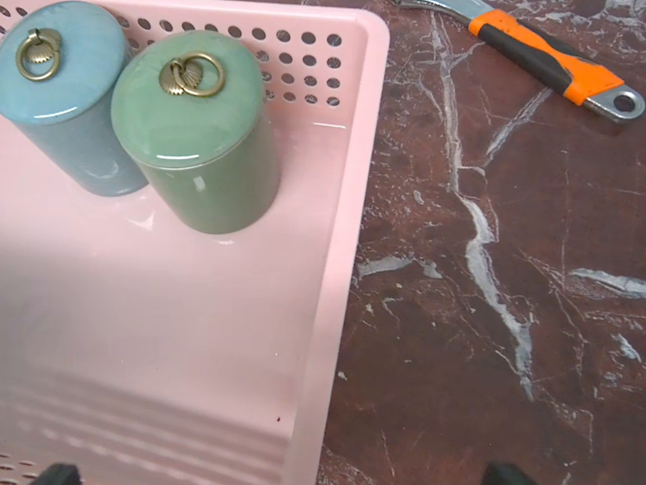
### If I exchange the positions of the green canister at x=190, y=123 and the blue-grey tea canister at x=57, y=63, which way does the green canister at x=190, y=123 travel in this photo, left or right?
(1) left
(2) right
(1) left

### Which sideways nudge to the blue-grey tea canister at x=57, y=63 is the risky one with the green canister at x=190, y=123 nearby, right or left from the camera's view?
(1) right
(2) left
(1) right

